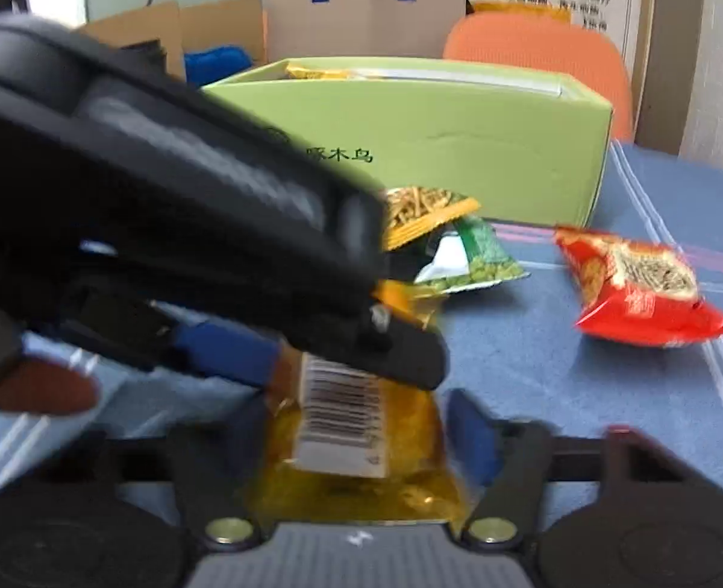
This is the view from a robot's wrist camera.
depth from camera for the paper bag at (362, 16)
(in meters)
0.793 m
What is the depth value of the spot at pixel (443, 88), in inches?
9.9 in
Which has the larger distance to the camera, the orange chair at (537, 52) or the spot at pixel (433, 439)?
the orange chair at (537, 52)
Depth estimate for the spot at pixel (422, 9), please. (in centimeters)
76.8 cm
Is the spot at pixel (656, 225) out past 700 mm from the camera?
no
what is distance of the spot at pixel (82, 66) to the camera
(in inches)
1.9 in
